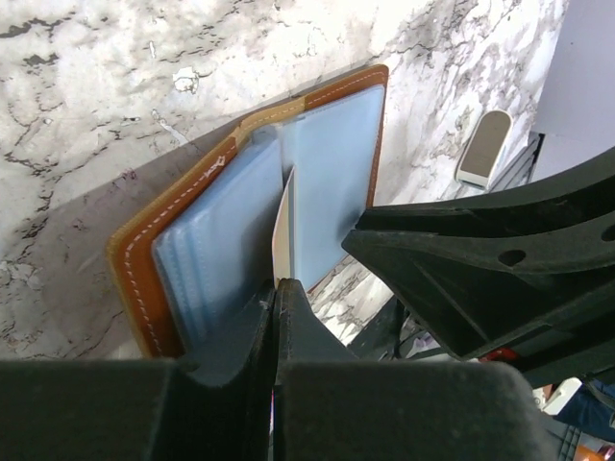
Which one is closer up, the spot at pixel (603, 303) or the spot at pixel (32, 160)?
the spot at pixel (32, 160)
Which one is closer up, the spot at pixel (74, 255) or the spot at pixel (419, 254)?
the spot at pixel (74, 255)
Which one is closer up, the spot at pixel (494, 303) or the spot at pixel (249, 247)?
the spot at pixel (249, 247)
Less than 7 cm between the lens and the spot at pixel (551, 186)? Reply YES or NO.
NO
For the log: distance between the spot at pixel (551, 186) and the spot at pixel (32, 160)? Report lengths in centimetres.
18.2 cm
